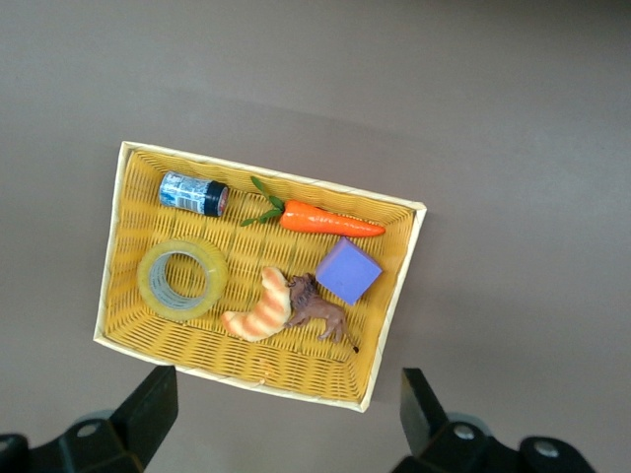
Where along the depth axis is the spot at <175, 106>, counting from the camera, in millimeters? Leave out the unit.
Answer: 530
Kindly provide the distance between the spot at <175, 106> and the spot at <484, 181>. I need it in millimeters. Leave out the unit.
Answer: 443
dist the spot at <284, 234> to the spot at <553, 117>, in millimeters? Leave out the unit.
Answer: 402
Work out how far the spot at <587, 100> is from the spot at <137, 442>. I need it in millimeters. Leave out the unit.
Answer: 627
